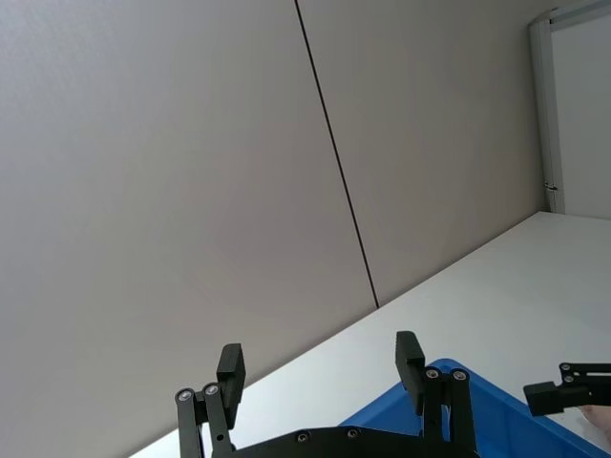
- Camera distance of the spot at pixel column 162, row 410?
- 46.8 cm.
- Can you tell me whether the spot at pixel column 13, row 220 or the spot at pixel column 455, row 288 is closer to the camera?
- The spot at pixel column 13, row 220.
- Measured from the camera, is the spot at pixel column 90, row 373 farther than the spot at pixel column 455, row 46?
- No.
